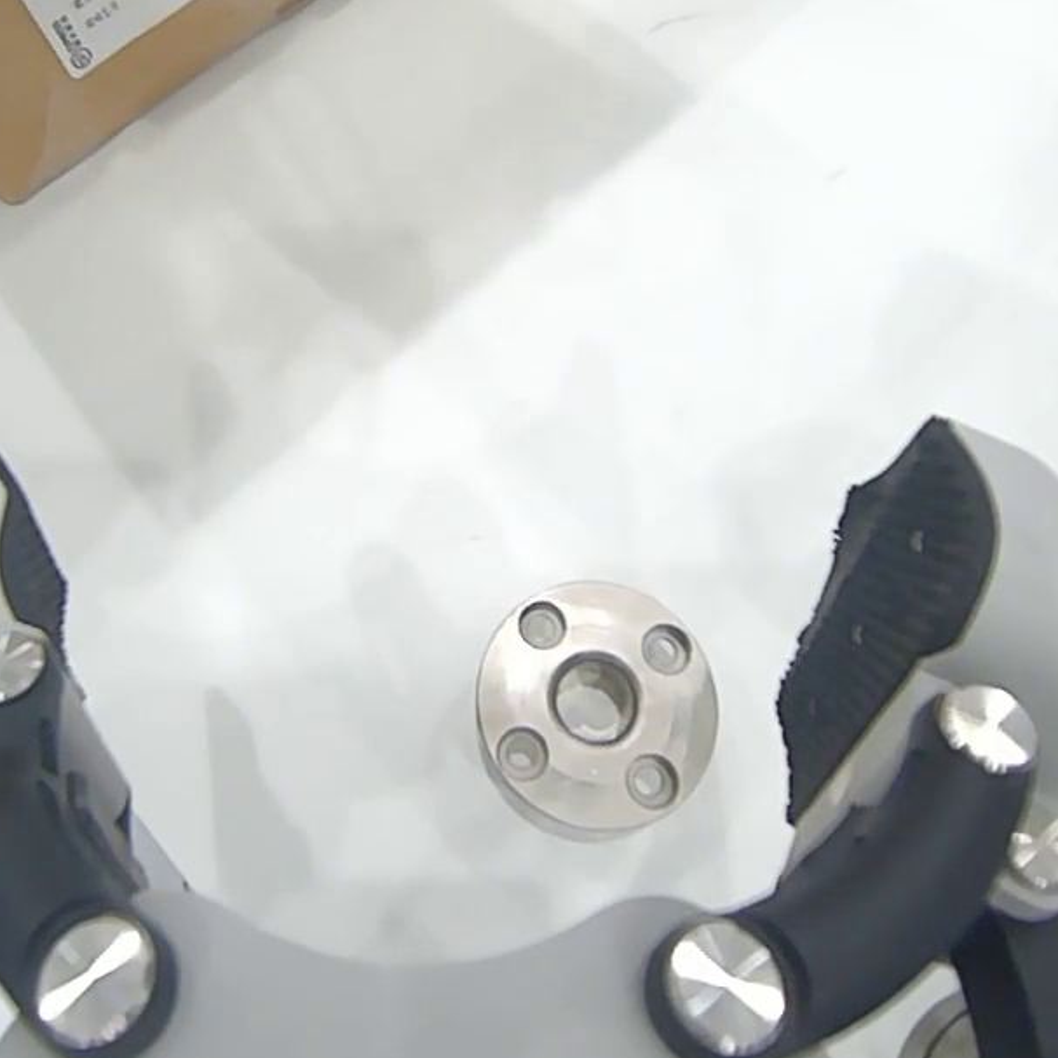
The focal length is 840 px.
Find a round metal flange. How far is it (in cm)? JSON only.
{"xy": [593, 694], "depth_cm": 21.2}
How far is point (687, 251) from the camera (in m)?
0.261
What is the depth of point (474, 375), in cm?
25.3
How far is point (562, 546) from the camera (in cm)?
23.1
